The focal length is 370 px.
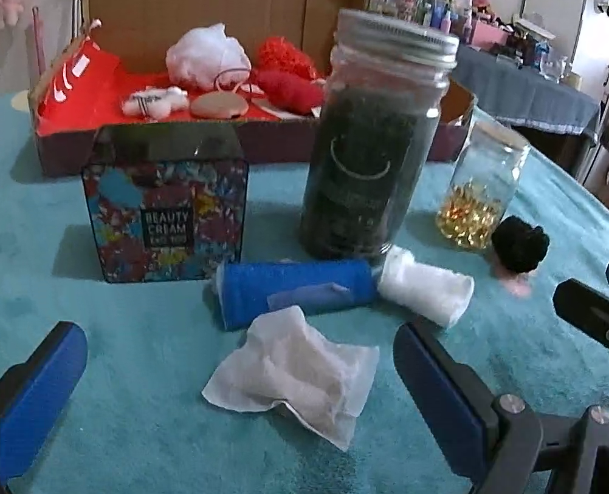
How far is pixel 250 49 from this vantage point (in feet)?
1.427

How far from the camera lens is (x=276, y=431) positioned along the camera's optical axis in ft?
0.416

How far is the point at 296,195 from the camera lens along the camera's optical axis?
24.9 cm

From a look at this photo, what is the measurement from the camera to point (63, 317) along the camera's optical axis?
140mm

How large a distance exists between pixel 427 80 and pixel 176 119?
24.0cm

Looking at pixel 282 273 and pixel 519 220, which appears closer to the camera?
pixel 282 273

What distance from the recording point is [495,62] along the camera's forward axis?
974 mm

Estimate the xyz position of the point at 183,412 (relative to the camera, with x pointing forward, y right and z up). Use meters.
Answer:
(0.124, -0.043, -0.063)

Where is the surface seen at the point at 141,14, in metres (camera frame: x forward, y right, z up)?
(0.354, -0.188, 0.282)

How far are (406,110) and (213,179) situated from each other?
0.281ft

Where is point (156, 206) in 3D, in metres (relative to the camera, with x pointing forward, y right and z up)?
(0.143, -0.060, 0.016)

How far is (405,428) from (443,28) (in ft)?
5.108

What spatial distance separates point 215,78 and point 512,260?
1.054ft

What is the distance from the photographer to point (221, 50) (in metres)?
0.342

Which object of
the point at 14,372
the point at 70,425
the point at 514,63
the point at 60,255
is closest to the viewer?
the point at 14,372

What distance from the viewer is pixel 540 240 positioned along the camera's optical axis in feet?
0.673

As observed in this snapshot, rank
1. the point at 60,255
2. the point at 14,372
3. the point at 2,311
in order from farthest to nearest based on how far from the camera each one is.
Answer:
the point at 60,255 → the point at 2,311 → the point at 14,372

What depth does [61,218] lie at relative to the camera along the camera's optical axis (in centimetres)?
18.8

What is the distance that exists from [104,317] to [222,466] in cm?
8.5

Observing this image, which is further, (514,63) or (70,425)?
(514,63)

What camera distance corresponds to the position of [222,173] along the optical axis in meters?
0.143

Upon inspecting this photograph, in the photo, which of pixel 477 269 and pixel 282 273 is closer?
pixel 282 273

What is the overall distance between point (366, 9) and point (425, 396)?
487 mm
